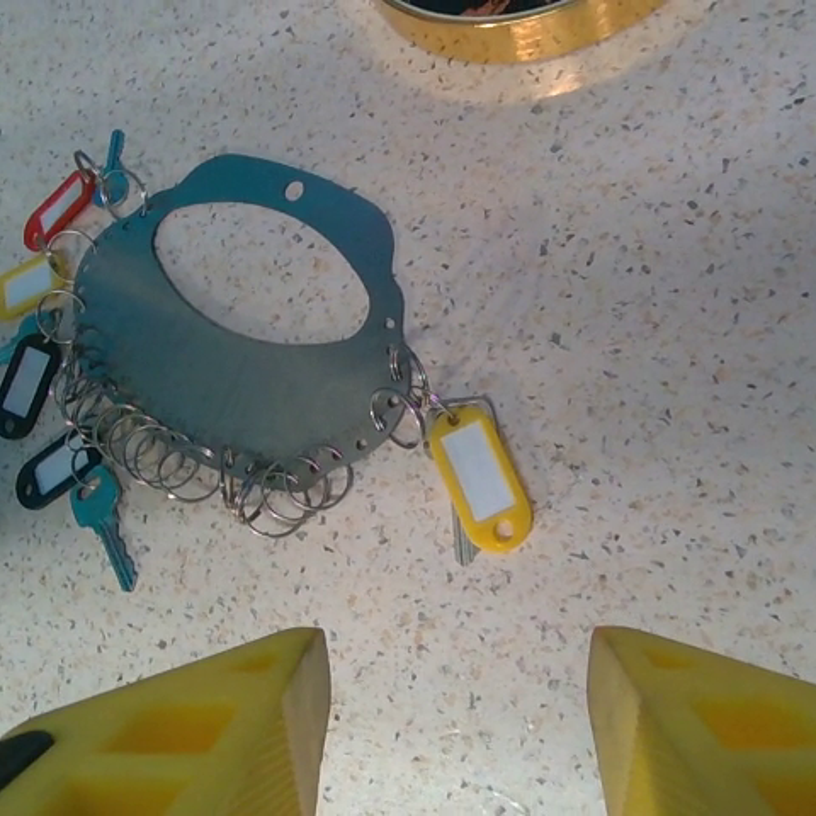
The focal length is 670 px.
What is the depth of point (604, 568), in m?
0.197
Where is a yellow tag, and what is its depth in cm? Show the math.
Pixel: (473, 463)
Edges: (451, 411), (511, 548)
Size in the image = sqrt((511 - 451)^2 + (548 - 411)^2) = 150 px
Physical size ≈ 4.8 cm
Distance from the camera = focal length * physical size / size in the image = 670 * 4.8 / 150 = 21.4 cm
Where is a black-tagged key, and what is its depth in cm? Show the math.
Pixel: (34, 361)
Edges: (5, 438), (44, 338)
Size in the image = sqrt((44 - 5)^2 + (438 - 338)^2) = 107 px
Physical size ≈ 4.8 cm
Distance from the camera = focal length * physical size / size in the image = 670 * 4.8 / 107 = 30.1 cm
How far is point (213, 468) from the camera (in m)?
0.252
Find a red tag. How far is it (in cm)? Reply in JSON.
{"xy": [73, 194], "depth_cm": 30.7}
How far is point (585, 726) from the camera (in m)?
0.190
